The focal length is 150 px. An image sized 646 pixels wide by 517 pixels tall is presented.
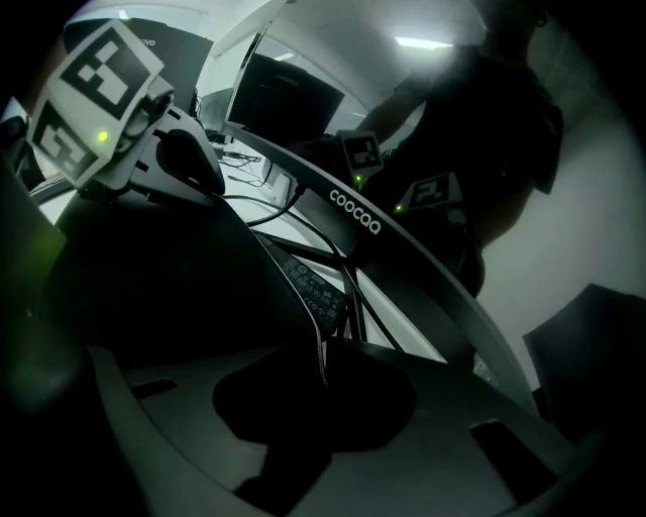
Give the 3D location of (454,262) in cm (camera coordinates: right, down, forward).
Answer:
(7.0, 0.0, 6.6)

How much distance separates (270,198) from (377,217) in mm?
272

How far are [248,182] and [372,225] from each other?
357mm

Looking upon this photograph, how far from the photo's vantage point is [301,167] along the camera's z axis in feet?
0.379

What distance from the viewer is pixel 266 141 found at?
13.6cm

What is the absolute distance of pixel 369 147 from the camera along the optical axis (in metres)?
0.082

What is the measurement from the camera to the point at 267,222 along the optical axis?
236mm

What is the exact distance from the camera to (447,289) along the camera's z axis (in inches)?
2.77

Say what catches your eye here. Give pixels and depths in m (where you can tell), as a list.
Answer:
- long curved monitor (404, 252): 0.083 m
- person (485, 131)

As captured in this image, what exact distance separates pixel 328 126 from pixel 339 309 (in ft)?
0.504

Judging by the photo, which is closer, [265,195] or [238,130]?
[238,130]

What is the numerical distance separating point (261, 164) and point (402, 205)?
0.508m

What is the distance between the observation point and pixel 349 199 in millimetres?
96

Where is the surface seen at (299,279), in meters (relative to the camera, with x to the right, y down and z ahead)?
(-0.022, 0.017, 0.142)

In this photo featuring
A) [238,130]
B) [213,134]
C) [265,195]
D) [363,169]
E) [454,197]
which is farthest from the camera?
[213,134]

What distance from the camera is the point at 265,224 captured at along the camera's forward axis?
230 mm

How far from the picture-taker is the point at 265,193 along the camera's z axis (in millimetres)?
307

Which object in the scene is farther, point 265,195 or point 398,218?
point 265,195
